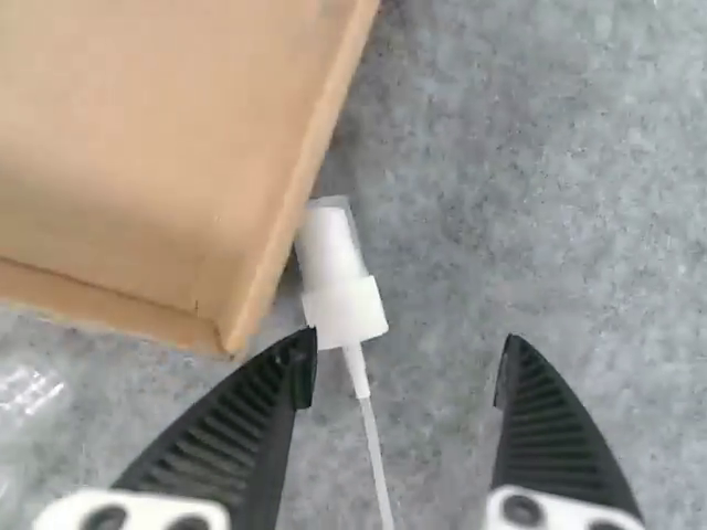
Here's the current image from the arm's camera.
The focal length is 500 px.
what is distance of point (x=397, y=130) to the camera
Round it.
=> 17cm.
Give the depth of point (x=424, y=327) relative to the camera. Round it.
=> 17cm.
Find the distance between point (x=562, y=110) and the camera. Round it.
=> 19cm.
